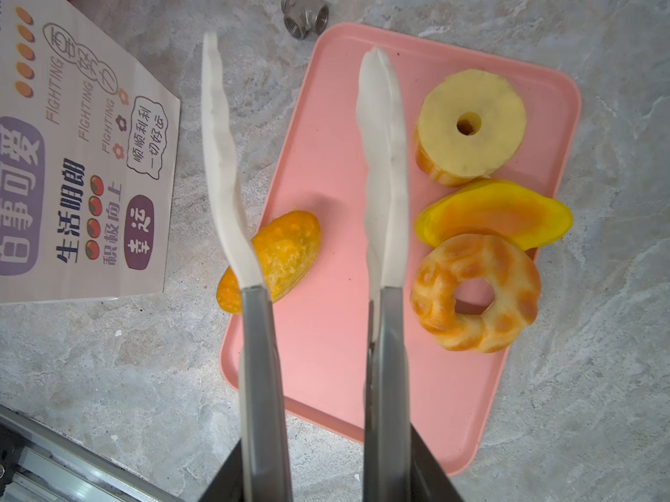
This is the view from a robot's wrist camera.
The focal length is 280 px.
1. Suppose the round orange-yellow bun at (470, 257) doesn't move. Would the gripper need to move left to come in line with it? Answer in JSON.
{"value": false}
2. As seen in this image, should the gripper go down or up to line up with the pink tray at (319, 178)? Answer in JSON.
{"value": "up"}
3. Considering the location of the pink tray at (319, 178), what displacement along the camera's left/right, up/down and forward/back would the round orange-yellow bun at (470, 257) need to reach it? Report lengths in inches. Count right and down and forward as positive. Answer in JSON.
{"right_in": -5.1, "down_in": -3.2, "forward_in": 2.6}
